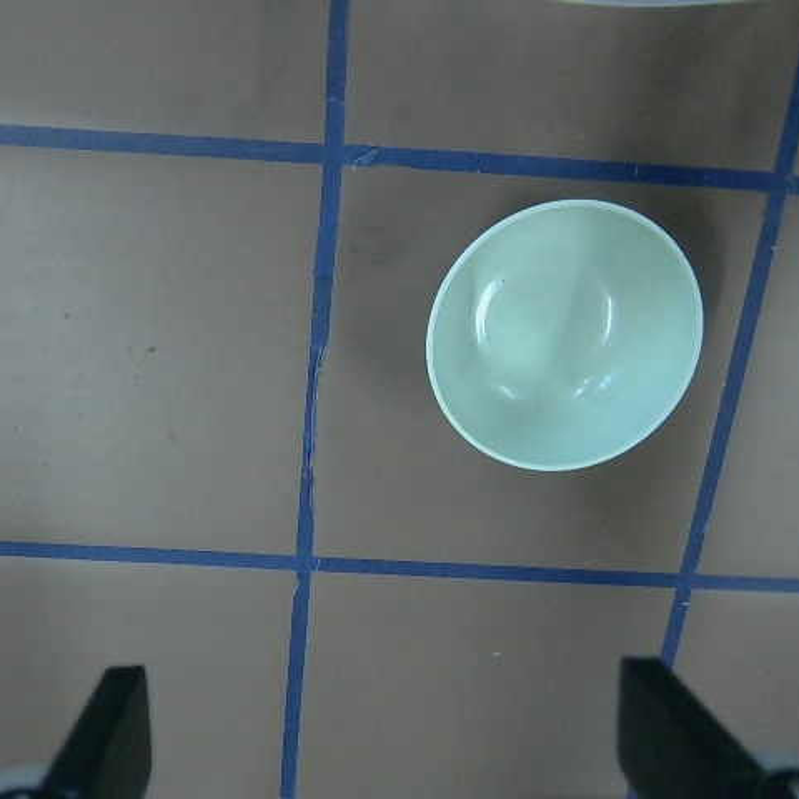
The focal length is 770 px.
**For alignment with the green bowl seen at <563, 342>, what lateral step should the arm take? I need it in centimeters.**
Right by 12.2 centimeters

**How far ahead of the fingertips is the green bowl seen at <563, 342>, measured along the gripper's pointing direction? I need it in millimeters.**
280 millimeters

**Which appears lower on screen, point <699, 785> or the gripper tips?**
Point <699, 785>

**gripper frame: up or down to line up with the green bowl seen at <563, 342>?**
Up

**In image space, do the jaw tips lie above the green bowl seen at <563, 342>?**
No

